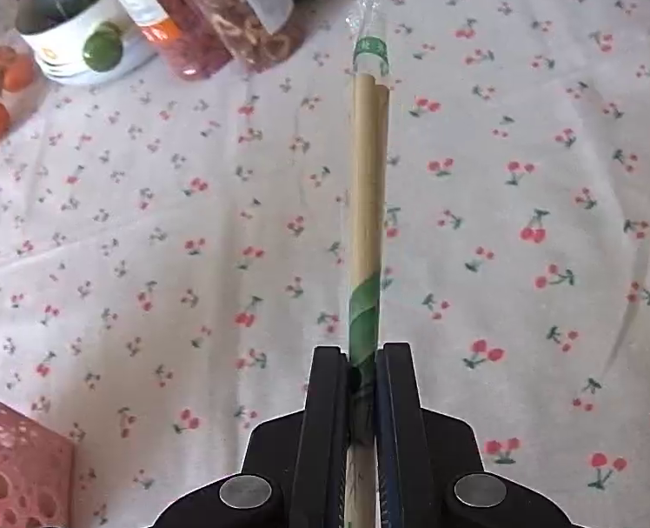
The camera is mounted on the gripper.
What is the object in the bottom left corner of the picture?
It is a pink container with round holes in its side.
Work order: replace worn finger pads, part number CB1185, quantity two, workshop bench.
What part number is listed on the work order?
CB1185
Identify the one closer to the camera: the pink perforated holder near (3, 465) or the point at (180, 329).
the pink perforated holder near (3, 465)
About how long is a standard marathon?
A standard marathon is about 42.2 kilometres long.
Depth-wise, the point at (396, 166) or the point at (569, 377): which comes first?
the point at (569, 377)
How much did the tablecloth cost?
The photo can't show what the tablecloth cost.
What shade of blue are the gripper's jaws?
They're black, not blue.
